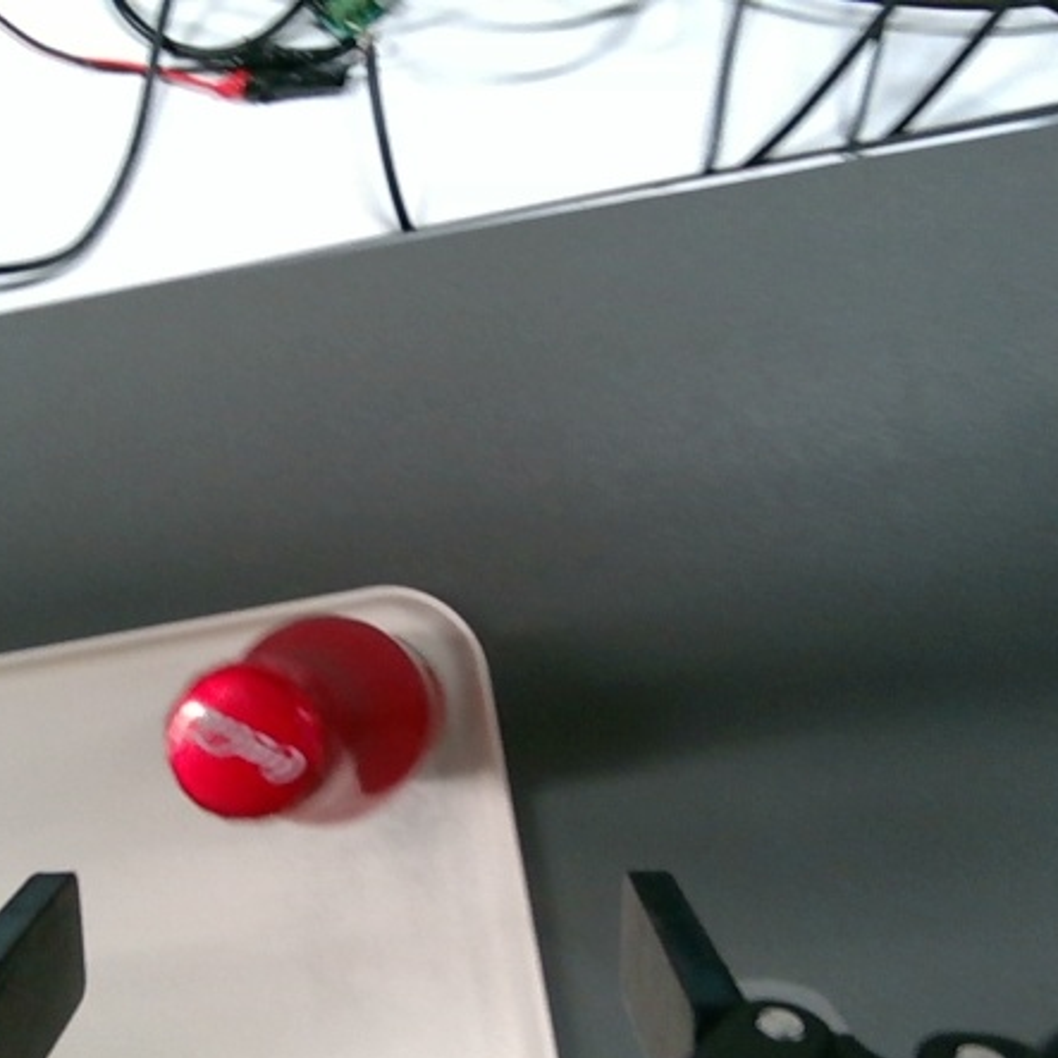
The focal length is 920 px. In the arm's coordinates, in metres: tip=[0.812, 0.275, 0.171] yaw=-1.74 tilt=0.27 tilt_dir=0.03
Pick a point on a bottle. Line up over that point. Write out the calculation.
Bottle: at (306, 729)
Going straight down, the gripper lands at: (403, 790)
Offset right in the picture ≈ -0.007 m
Offset up in the picture ≈ 0.027 m
Picture right, in the arm's axes = (cos(yaw), sin(yaw)) = (cos(-1.74), sin(-1.74)) = (-0.168, -0.986)
Picture up, in the arm's axes = (-sin(yaw), cos(yaw)) = (0.986, -0.168)
Move = offset right * picture right + offset up * picture up = -0.007 * (-0.168, -0.986) + 0.027 * (0.986, -0.168) = (0.028, 0.002) m
Target = tip + move = (0.812, 0.275) + (0.028, 0.002) = (0.840, 0.277) m
Distance to move = sqrt(0.028^2 + 0.002^2) = 0.028 m
Lined up before the move (within 0.02 m)? 0.028 >= 0.02, so no
